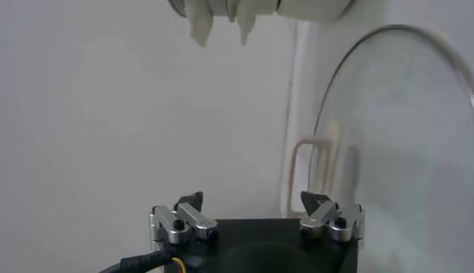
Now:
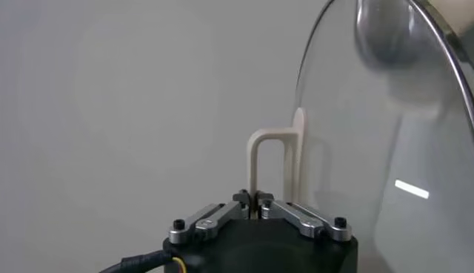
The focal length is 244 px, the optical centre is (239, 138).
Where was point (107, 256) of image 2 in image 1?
[34, 236]
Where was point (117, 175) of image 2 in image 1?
[45, 155]
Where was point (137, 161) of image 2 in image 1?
[63, 141]
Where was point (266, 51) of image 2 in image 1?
[171, 39]
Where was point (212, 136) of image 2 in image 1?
[129, 114]
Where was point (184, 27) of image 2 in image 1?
[102, 20]
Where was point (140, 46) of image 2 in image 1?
[64, 37]
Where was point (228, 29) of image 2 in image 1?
[139, 21]
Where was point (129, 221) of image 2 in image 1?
[57, 199]
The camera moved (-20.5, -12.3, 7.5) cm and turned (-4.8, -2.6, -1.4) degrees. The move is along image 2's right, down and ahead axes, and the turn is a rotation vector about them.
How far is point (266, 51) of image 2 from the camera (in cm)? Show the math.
In image 1: (171, 39)
Lens distortion: small
Corrected for the turn = (171, 39) rotated by (4.8, 2.6, 1.4) degrees = (183, 14)
Disparity in x = 183 - 266 = -83 px
Pixels from centre = 183 - 239 = -56 px
Depth = (focal length * move right - pixels from centre * move ahead) / disparity = (244 * (-20.5) - (-56) * 7.5) / (-83) = (-5002 - (-420)) / (-83) = -4582 / (-83) = 55.2 cm
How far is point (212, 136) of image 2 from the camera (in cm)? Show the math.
In image 1: (129, 114)
Lens distortion: small
Corrected for the turn = (129, 114) rotated by (4.8, 2.6, 1.4) degrees = (142, 91)
Disparity in x = 142 - 212 = -70 px
Pixels from centre = 142 - 239 = -97 px
Depth = (focal length * move right - pixels from centre * move ahead) / disparity = (244 * (-20.5) - (-97) * 7.5) / (-70) = (-5002 - (-727.5)) / (-70) = -4274.5 / (-70) = 61.1 cm
